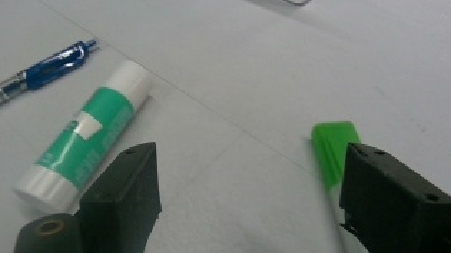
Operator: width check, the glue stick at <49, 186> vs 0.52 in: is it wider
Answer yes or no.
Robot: yes
